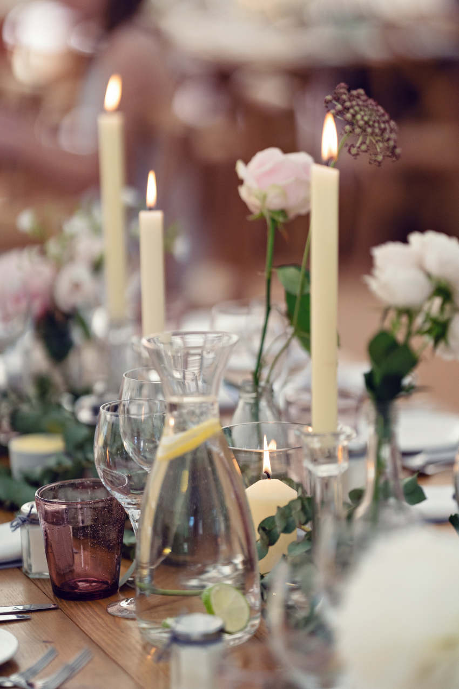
Q: In the real world, how long is the purple glass tumbler @ (x=82, y=537)?
A) 0.310 metres
B) 0.108 metres
C) 0.183 metres
D) 0.527 metres
A: B
Q: For the log: distance between the purple glass tumbler @ (x=82, y=537) and the stemmed wine glass @ (x=123, y=463)?
A) 0.075 metres
B) 0.027 metres
C) 0.045 metres
A: A
Q: To grasp the purple glass tumbler @ (x=82, y=537), what opening width is needed?
A) 0.071 metres
B) 0.042 metres
A: A
